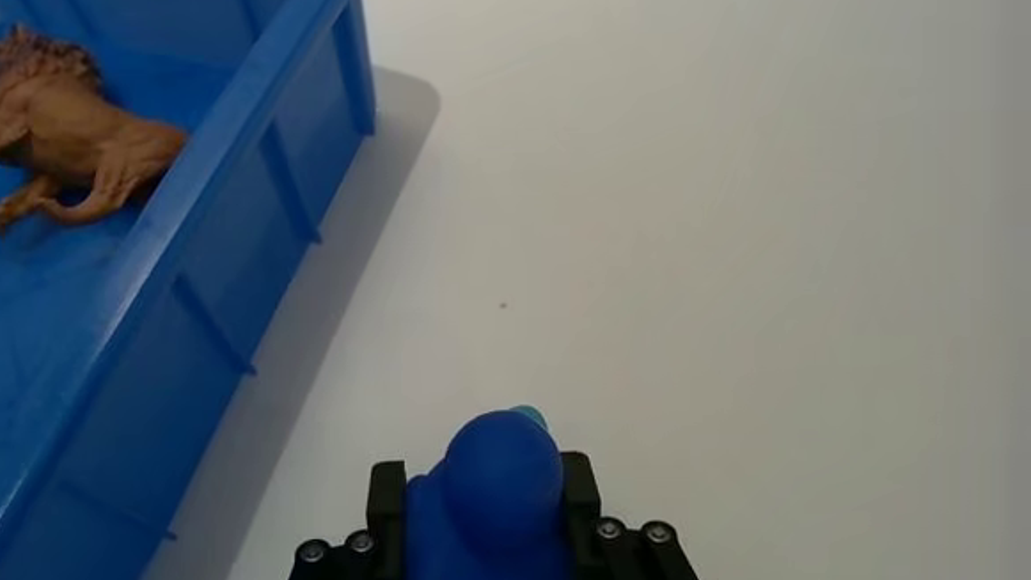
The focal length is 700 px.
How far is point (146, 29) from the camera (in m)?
0.252
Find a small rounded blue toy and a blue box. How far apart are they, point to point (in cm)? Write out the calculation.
Small rounded blue toy: pixel (487, 527), depth ≈ 15.3 cm
Blue box: pixel (277, 78), depth ≈ 16.1 cm
Difference across the image ≈ 11.2 cm
Depth difference = 16.1 − 15.3 = 0.8 cm
Total distance = √(difference across the image² + depth difference²) = √(11.2² + 0.8²) = 11.2 cm
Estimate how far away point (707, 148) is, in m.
0.238
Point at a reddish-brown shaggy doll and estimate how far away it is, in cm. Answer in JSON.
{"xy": [52, 128], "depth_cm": 20.8}
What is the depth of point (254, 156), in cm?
17.0
